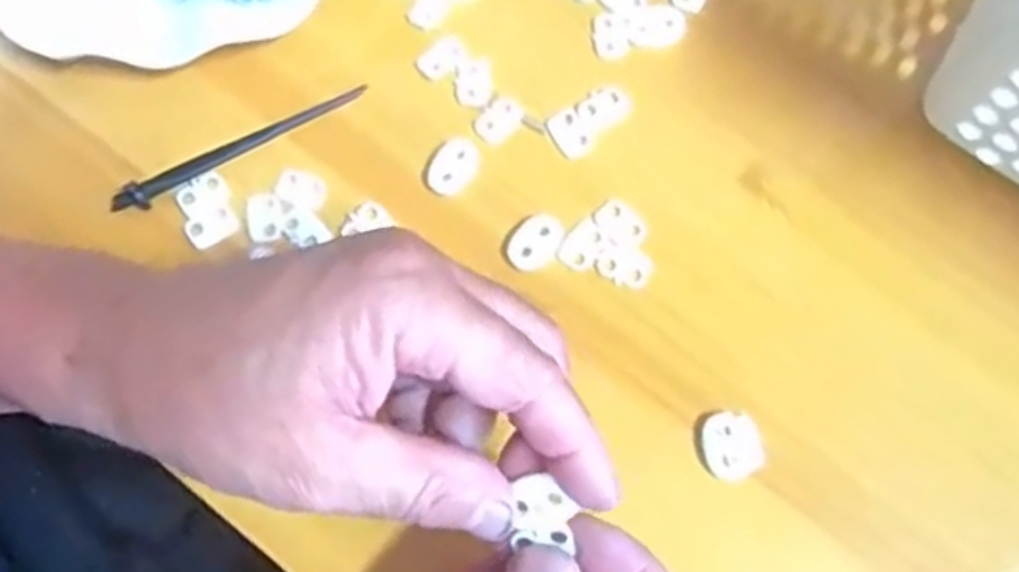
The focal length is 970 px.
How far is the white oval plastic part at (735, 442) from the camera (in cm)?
33.5
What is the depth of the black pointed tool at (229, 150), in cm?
37.0
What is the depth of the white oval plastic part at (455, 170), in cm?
36.5
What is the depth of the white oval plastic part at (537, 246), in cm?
35.7
